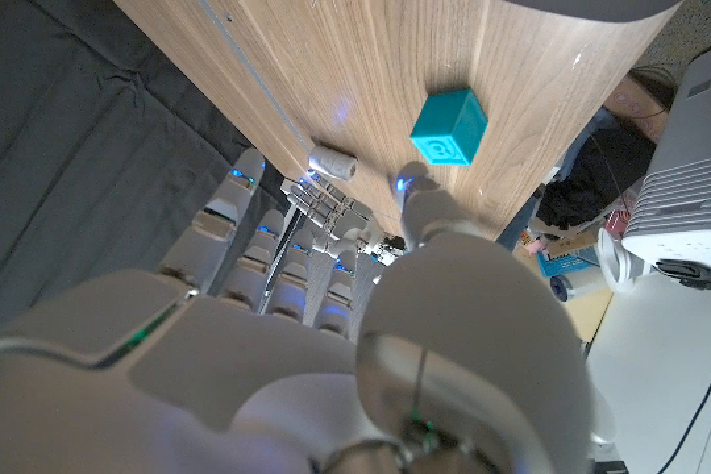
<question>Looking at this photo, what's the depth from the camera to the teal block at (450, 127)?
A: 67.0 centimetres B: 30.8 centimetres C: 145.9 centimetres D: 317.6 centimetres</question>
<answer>B: 30.8 centimetres</answer>
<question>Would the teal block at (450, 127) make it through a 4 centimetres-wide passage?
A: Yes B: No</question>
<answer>B: No</answer>
